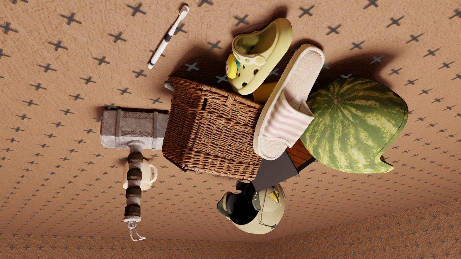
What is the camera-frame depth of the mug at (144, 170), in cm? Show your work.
Opposite edges: (123, 174), (157, 174)
True size across the line of sight ≈ 12.1 cm
Size in pixels = 157 − 123 = 34 px
Focal length ≈ 330 px
Distance = focal length × true size / size in pixels = 330 × 12.1 / 34 = 117.4 cm
